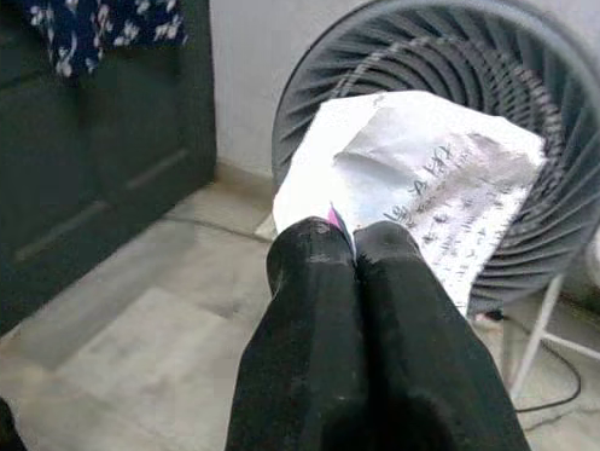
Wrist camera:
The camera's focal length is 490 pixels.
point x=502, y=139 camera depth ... 4.6in
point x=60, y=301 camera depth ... 44.1in
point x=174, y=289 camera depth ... 45.4in
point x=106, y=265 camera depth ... 47.9in
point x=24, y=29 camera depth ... 34.6in
